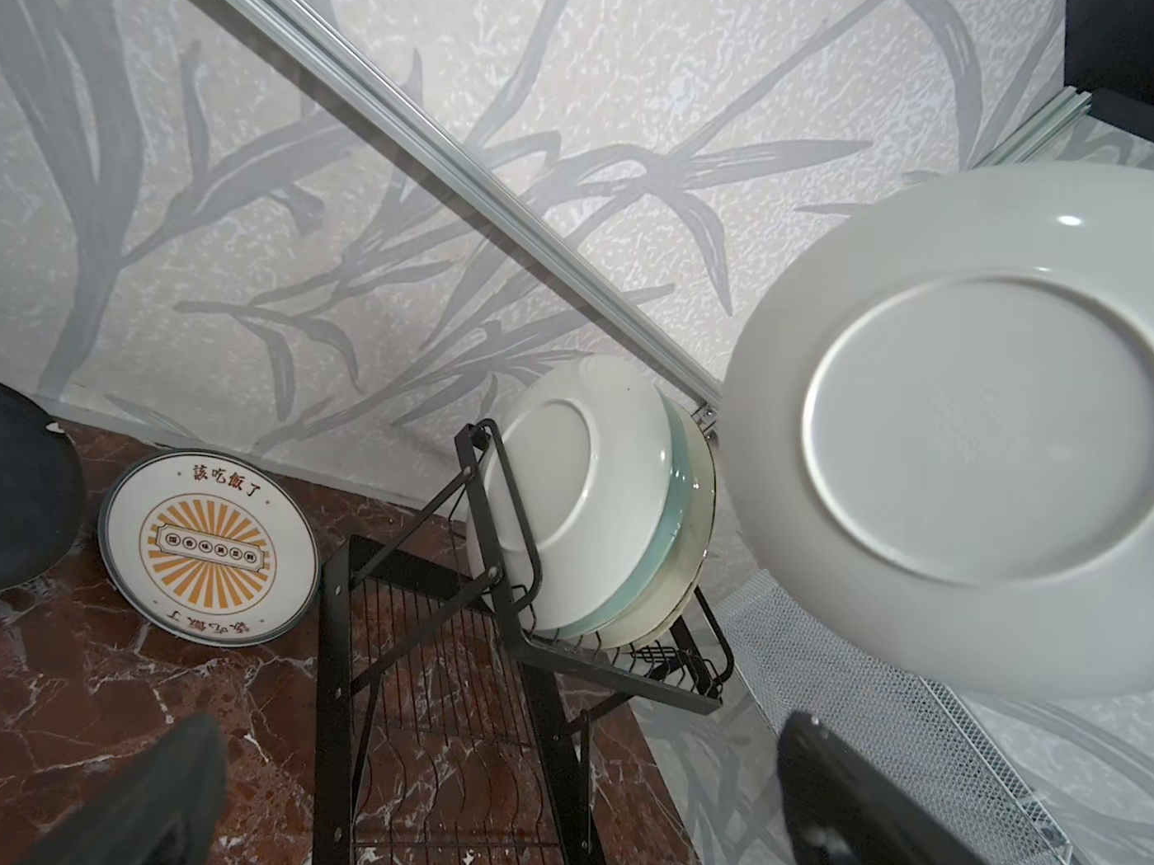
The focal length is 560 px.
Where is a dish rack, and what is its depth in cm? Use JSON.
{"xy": [452, 762], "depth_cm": 56.4}
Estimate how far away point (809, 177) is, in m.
0.686
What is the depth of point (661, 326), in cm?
78.3
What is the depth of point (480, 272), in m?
0.615
